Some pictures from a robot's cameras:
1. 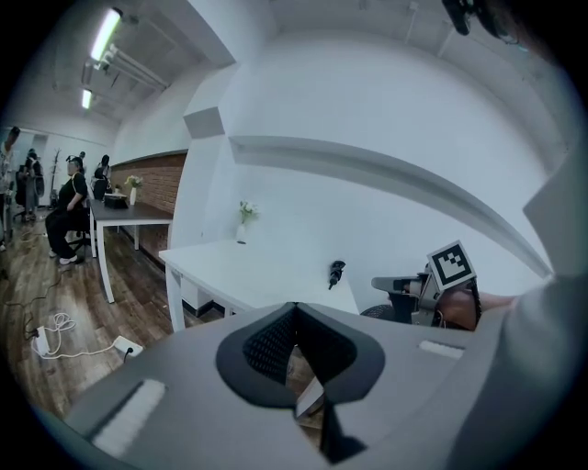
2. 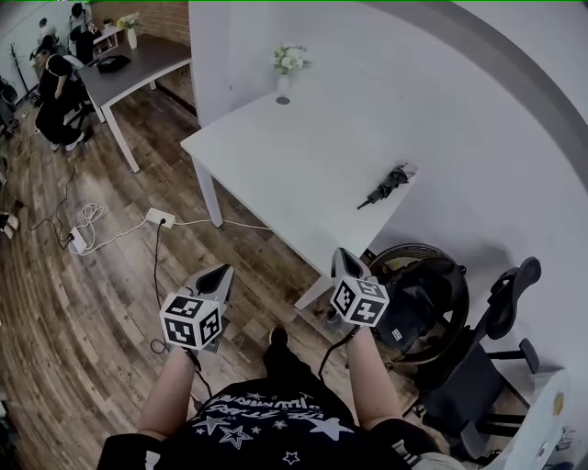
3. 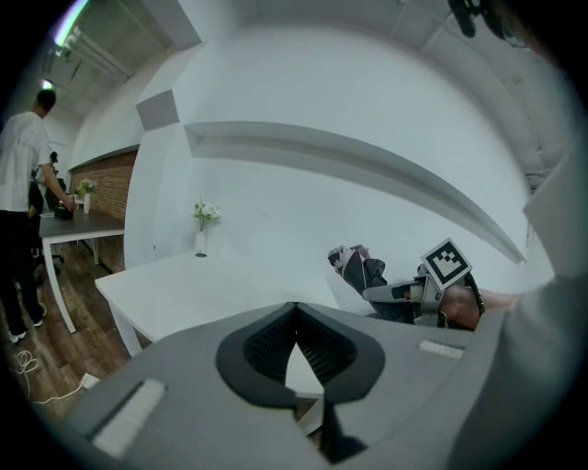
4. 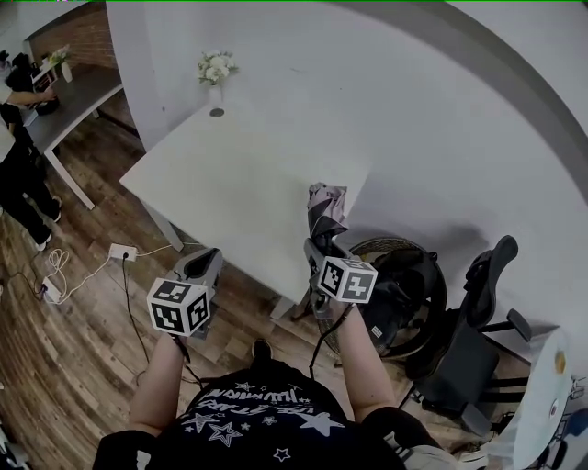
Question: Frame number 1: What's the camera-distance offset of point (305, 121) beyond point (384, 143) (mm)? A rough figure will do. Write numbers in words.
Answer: ninety-three millimetres

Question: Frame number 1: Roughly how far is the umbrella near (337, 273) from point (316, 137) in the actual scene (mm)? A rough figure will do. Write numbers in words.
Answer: seven hundred fifty-five millimetres

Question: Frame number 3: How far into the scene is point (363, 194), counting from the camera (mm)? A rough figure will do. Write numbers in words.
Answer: seven hundred three millimetres

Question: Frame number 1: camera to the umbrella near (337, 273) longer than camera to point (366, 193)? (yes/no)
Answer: no

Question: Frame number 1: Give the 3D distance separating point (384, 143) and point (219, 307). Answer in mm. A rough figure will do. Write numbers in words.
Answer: one thousand seven hundred sixty-two millimetres

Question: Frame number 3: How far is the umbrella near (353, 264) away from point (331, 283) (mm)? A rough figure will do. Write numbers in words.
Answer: five hundred fifteen millimetres

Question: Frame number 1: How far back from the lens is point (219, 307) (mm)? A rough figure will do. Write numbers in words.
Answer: one thousand one hundred twenty-three millimetres

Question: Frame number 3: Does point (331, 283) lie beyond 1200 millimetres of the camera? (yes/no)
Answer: no

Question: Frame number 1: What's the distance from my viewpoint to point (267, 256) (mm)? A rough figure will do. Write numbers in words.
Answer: seven hundred eighty-nine millimetres

